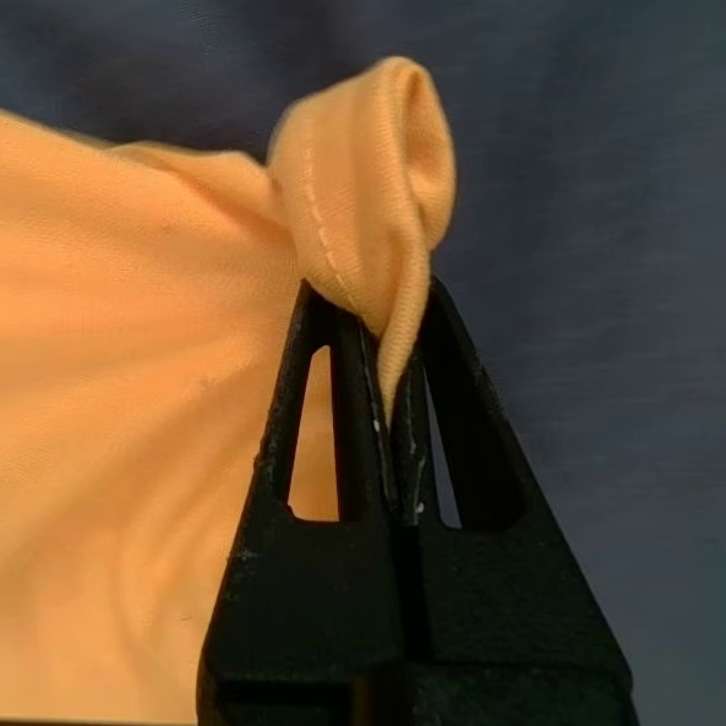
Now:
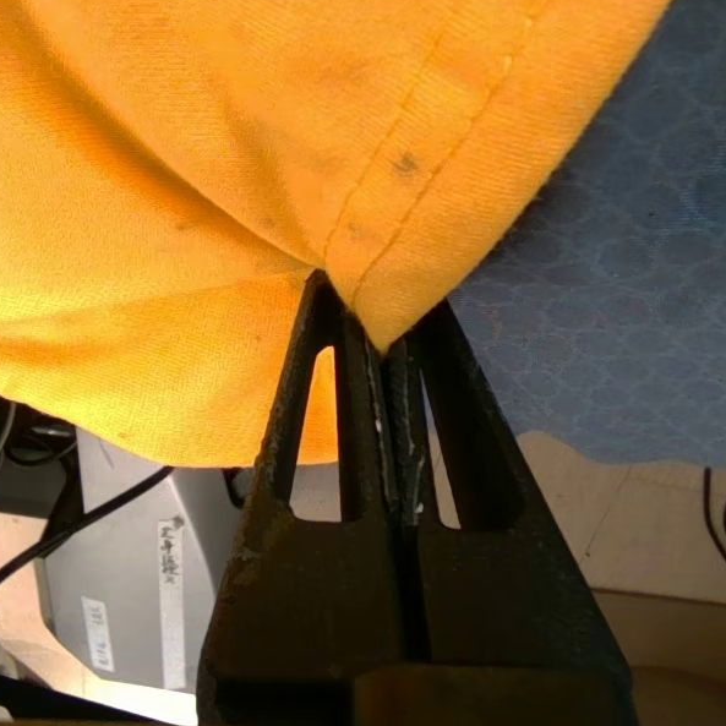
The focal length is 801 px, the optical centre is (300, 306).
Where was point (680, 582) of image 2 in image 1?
out of view
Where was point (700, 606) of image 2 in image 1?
out of view
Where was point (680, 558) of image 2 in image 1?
out of view
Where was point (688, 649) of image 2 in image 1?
out of view
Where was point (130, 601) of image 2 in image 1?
out of view
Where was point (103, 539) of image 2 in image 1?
out of view
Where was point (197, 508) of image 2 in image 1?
out of view
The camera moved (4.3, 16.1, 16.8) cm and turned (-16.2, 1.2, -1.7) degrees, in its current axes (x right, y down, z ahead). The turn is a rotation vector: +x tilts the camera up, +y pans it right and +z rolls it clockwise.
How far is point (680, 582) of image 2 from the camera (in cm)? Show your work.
In image 1: out of view, so can't triangulate
Depth by eye ≈ 98.7 cm
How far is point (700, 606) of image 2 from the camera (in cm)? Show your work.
In image 1: out of view, so can't triangulate
Depth by eye ≈ 100.4 cm
